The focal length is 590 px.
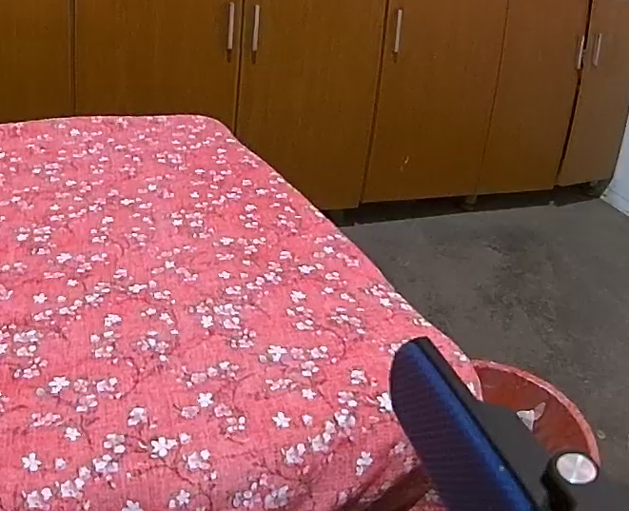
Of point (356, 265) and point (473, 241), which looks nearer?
point (356, 265)

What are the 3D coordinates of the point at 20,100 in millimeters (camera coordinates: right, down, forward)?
(-623, -331, 1111)

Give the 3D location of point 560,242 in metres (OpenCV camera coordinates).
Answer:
(0.789, -0.019, 1.754)

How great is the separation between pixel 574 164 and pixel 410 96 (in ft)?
2.636

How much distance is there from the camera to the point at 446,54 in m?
1.504

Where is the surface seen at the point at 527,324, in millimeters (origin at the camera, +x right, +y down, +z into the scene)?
(523, 172, 1353)

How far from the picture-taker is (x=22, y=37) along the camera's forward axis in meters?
1.046

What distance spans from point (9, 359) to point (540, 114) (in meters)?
1.787

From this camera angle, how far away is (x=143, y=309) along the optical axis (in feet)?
1.230

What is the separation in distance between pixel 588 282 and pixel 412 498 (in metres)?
1.400

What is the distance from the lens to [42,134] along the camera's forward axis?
0.619 m

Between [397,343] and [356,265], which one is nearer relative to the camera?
[397,343]

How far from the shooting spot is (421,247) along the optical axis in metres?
1.611

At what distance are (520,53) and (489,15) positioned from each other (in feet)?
0.589

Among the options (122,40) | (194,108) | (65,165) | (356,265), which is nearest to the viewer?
(356,265)

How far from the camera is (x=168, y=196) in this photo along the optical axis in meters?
0.530

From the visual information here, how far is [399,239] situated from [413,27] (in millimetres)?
570

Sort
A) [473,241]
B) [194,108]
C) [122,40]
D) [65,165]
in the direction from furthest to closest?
[473,241] > [194,108] > [122,40] > [65,165]

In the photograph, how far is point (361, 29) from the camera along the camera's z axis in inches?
53.89

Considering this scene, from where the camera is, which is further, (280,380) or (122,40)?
(122,40)

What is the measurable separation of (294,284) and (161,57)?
37.23 inches

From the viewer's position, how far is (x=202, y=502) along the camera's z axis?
269mm

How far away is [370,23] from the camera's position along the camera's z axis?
1.371 metres
